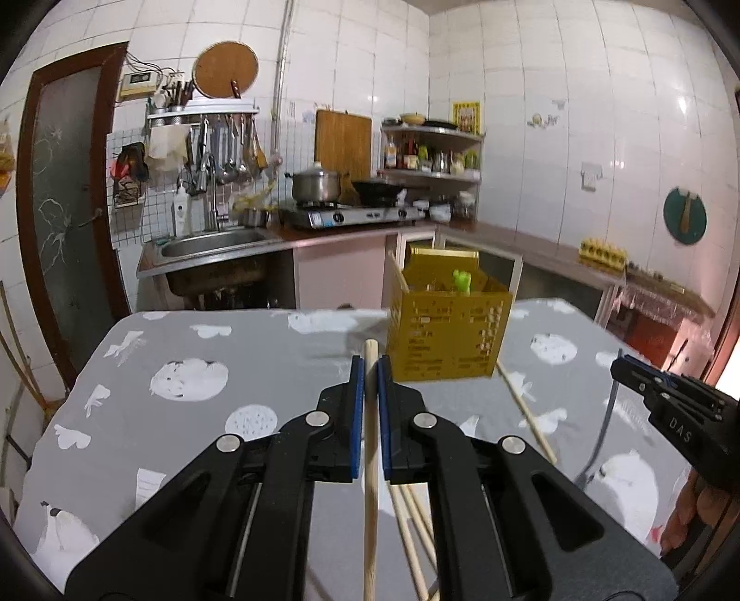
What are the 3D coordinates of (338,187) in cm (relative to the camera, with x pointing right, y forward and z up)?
(-15.3, 134.1, 52.6)

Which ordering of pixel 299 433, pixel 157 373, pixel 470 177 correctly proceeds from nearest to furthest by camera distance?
1. pixel 299 433
2. pixel 157 373
3. pixel 470 177

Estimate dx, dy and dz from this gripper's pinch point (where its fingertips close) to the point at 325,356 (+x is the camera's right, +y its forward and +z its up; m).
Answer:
(-0.064, 0.279, -0.056)

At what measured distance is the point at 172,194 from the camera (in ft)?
3.680

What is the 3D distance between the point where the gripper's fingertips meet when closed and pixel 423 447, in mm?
63

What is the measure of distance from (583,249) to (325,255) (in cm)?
136.6

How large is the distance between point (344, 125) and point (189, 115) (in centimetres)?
97.6

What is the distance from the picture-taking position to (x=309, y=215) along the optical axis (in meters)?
1.159

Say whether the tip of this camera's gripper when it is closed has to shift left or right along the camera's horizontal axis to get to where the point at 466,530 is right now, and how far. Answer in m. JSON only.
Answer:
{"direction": "right", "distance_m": 0.019}

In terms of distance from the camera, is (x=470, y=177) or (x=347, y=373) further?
(x=470, y=177)

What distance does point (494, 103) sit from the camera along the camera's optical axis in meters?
1.601

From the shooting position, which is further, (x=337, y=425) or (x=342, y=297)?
(x=342, y=297)

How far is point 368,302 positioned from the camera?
155.9 cm

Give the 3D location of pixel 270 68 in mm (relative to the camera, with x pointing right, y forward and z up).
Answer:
(-563, 1168, 1277)

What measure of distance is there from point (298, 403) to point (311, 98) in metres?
1.727

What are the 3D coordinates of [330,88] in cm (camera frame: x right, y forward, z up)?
(-24.7, 146.0, 130.2)

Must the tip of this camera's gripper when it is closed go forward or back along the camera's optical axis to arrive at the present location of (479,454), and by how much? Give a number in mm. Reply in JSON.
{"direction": "back", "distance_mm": 64}

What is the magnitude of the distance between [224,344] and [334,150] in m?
1.562

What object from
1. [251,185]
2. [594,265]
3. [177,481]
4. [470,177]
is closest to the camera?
[177,481]

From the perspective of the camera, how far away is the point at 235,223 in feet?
4.452

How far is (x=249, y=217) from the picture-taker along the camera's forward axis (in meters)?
1.355

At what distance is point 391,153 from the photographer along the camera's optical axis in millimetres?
1869

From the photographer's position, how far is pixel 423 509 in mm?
197

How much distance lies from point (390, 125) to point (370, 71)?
0.452 metres

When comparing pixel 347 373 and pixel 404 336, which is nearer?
pixel 404 336

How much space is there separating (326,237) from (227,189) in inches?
25.55

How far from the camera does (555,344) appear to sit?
45.3 cm
